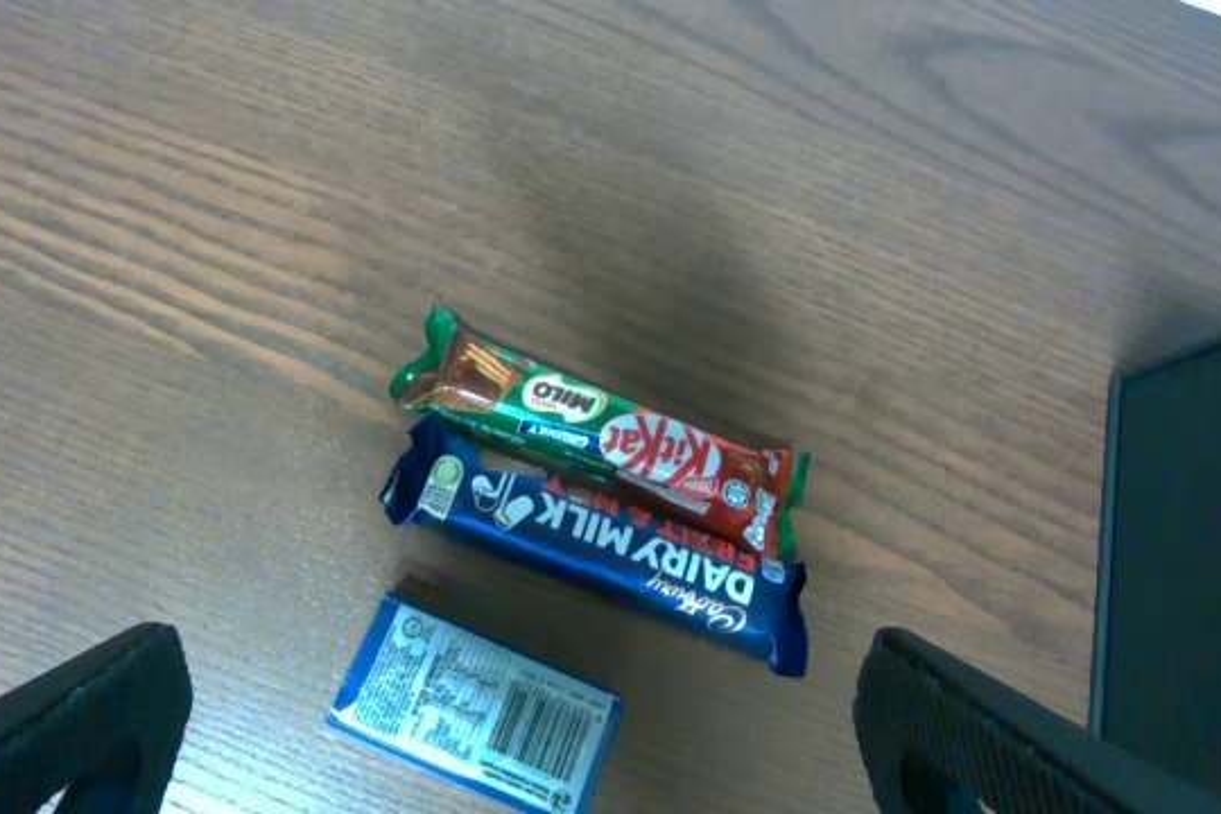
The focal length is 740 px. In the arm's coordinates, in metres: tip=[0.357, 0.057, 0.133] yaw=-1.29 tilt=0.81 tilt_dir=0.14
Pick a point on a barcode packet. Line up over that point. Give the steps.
Barcode packet: pixel (448, 699)
Where the gripper would land: (451, 668)
Gap right in the picture ≈ 0.000 m
Gap up in the picture ≈ -0.008 m
Picture right, in the arm's axes = (cos(yaw), sin(yaw)) = (cos(-1.29), sin(-1.29)) = (0.277, -0.961)
Picture up, in the arm's axes = (-sin(yaw), cos(yaw)) = (0.961, 0.277)
Move = gap right × picture right + gap up × picture up = 0.000 × (0.277, -0.961) + (-0.008) × (0.961, 0.277) = (-0.008, -0.002) m
New position = tip + move = (0.357, 0.057) + (-0.008, -0.002) = (0.349, 0.055) m
Distance to move = √((-0.008)² + (-0.002)²) = 0.008 m
Lined up before the move (within 0.02 m)? 0.008 < 0.02, so yes
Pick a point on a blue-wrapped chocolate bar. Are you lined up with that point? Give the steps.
Blue-wrapped chocolate bar: pixel (720, 589)
Where the gripper would land: (451, 668)
Gap right in the picture ≈ 0.084 m
Gap up in the picture ≈ 0.024 m
Picture right, in the arm's axes = (cos(yaw), sin(yaw)) = (cos(-1.29), sin(-1.29)) = (0.277, -0.961)
Picture up, in the arm's axes = (-sin(yaw), cos(yaw)) = (0.961, 0.277)
Move = gap right × picture right + gap up × picture up = 0.084 × (0.277, -0.961) + 0.024 × (0.961, 0.277) = (0.046, -0.074) m
New position = tip + move = (0.357, 0.057) + (0.046, -0.074) = (0.403, -0.017) m
Distance to move = √(0.046² + (-0.074)²) = 0.087 m
Lined up (within 0.02 m)? 0.087 ≥ 0.02, so no
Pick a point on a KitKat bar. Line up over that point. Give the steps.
KitKat bar: pixel (679, 471)
Where the gripper would land: (451, 668)
Gap right in the picture ≈ 0.071 m
Gap up in the picture ≈ 0.060 m
Picture right, in the arm's axes = (cos(yaw), sin(yaw)) = (cos(-1.29), sin(-1.29)) = (0.277, -0.961)
Picture up, in the arm's axes = (-sin(yaw), cos(yaw)) = (0.961, 0.277)
Move = gap right × picture right + gap up × picture up = 0.071 × (0.277, -0.961) + 0.060 × (0.961, 0.277) = (0.077, -0.052) m
New position = tip + move = (0.357, 0.057) + (0.077, -0.052) = (0.434, 0.005) m
Distance to move = √(0.077² + (-0.052)²) = 0.093 m
Lined up before the move (within 0.02 m)? 0.093 ≥ 0.02, so no
